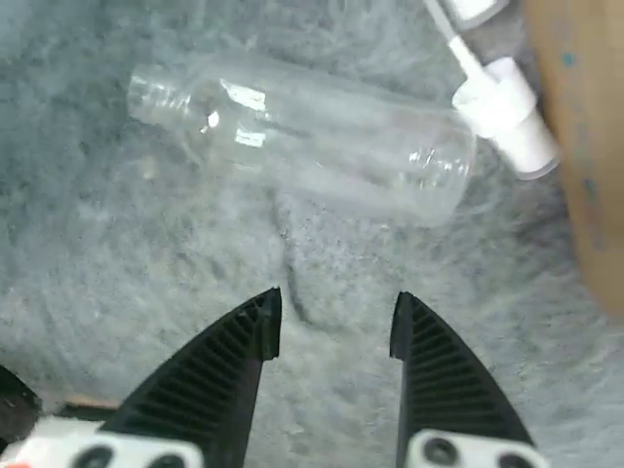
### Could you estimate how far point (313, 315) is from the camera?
8in

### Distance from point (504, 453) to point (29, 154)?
8in

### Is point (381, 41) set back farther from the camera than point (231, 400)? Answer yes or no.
Yes

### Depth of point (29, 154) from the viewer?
7in

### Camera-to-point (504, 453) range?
3in

